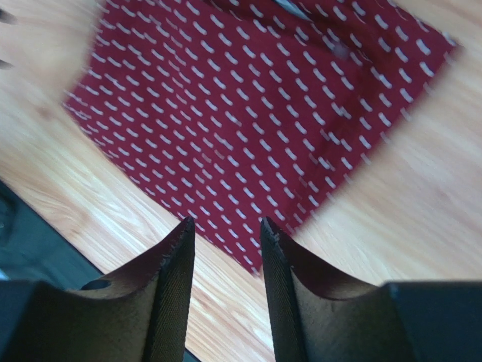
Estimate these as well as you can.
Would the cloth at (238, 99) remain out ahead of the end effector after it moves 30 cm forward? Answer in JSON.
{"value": false}

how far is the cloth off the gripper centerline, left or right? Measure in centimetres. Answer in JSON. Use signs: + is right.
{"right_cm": 0.6}

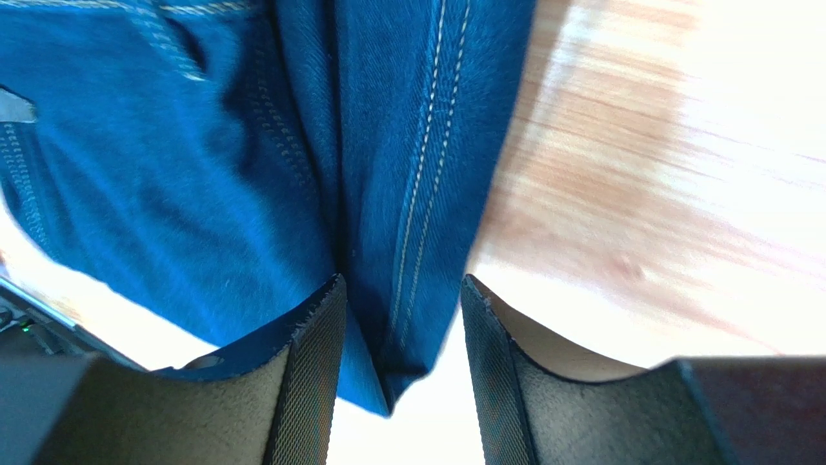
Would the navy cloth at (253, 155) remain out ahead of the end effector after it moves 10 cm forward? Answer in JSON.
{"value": false}

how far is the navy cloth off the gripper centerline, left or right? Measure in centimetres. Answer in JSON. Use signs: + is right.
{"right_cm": -6.0}

